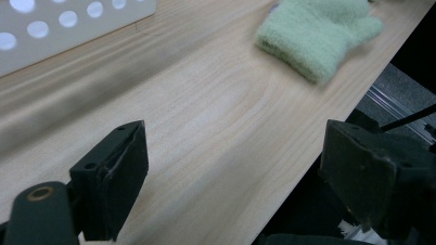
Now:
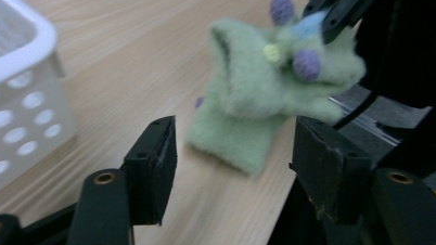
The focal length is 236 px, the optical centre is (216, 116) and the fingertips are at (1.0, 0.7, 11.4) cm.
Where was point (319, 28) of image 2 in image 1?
out of view
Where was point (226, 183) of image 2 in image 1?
[291, 85]
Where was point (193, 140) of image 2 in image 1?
[268, 34]
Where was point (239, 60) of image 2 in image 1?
out of view
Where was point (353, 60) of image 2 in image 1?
out of view
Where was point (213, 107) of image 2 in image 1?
[290, 9]
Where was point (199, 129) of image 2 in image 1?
[274, 25]
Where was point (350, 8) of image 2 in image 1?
out of view
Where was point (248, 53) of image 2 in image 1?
out of view
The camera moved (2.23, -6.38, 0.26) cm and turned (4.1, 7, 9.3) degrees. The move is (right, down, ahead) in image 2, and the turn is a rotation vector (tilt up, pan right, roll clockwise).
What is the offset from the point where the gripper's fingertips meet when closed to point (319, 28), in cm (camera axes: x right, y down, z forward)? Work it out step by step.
Same point in image 1: out of view, so can't triangulate
Depth by eye ≈ 13.4 cm
Right of the camera = (x − centre x) × depth ÷ focal length = (319 − 216) × 13.4 ÷ 236 = 5.8 cm
Down from the camera = (y − centre y) × depth ÷ focal length = (28 − 116) × 13.4 ÷ 236 = -5.0 cm
Offset = (right, down, depth) − fingertips = (5.8, -5.0, 13.4) − (1.0, 0.7, 11.4) = (4.8, -5.7, 2.0) cm
Is that point where the fingertips would close? no
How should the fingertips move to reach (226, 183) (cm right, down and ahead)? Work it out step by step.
Same point in image 1: (291, 85)
Lens distortion: small
With the camera's turn undone = (291, 85) rotated by (-4.1, -7, -9.3) degrees = (256, 94)
Disparity in y = 94 − 183 = -89 px
Pixels from centre = 94 − 116 = -22 px
Depth = (focal length × move down − pixels from centre × move ahead) ÷ disparity = (236 × (-6.38) − (-22) × 0.26) ÷ (-89) = (-1505.68 − (-5.72)) ÷ (-89) = -1499.96 ÷ (-89) = 16.9 cm
Right of the camera = (x − centre x) × depth ÷ focal length = (226 − 216) × 16.9 ÷ 236 = 0.7 cm
Down from the camera = (y − centre y) × depth ÷ focal length = (183 − 116) × 16.9 ÷ 236 = 4.8 cm
Offset = (right, down, depth) − fingertips = (0.7, 4.8, 16.9) − (1.0, 0.7, 11.4) = (-0.3, 4.1, 5.5) cm
Is that point where the fingertips would close? no
